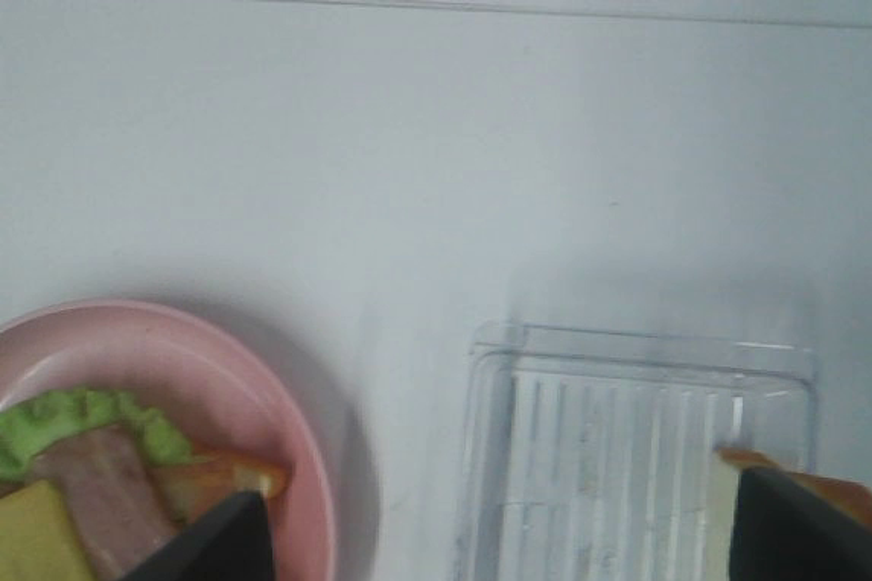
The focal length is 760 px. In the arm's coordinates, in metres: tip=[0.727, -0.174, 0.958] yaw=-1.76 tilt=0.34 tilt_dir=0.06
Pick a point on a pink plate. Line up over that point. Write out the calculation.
Pink plate: at (184, 365)
Spot straight below the gripper: (516, 391)
Offset right in the picture ≈ -0.149 m
Offset up in the picture ≈ 0.009 m
Picture right, in the arm's axes = (cos(yaw), sin(yaw)) = (cos(-1.76), sin(-1.76)) = (-0.188, -0.982)
Picture up, in the arm's axes = (-sin(yaw), cos(yaw)) = (0.982, -0.188)
Move = offset right · picture right + offset up · picture up = -0.149 · (-0.188, -0.982) + 0.009 · (0.982, -0.188) = (0.037, 0.145) m
Target = tip + move = (0.727, -0.174) + (0.037, 0.145) = (0.764, -0.029) m
Distance to move = √(0.037² + 0.145²) = 0.150 m
Lined up already (within 0.02 m)? 0.150 ≥ 0.02, so no
